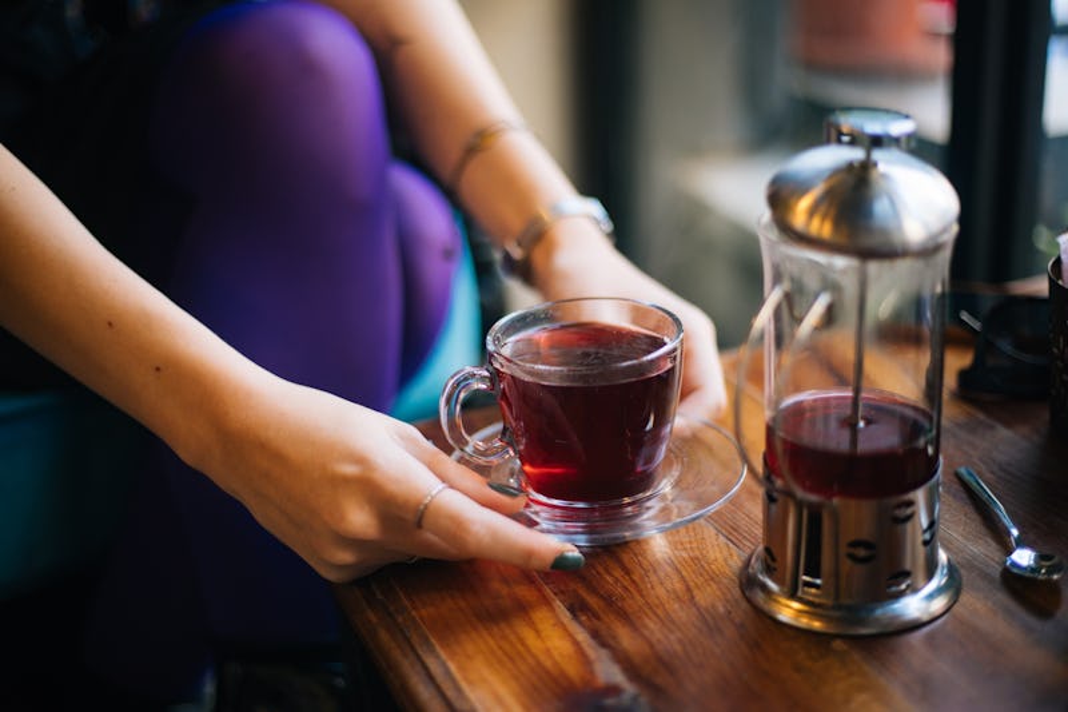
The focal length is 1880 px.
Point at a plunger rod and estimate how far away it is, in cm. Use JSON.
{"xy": [859, 360], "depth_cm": 75.9}
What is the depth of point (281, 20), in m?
1.058
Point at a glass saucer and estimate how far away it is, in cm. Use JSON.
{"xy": [664, 509], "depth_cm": 85.1}
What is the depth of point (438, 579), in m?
0.831
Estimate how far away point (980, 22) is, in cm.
127.4
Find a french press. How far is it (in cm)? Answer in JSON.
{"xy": [852, 382], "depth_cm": 78.7}
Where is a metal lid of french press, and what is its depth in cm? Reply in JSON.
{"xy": [864, 190], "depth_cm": 71.0}
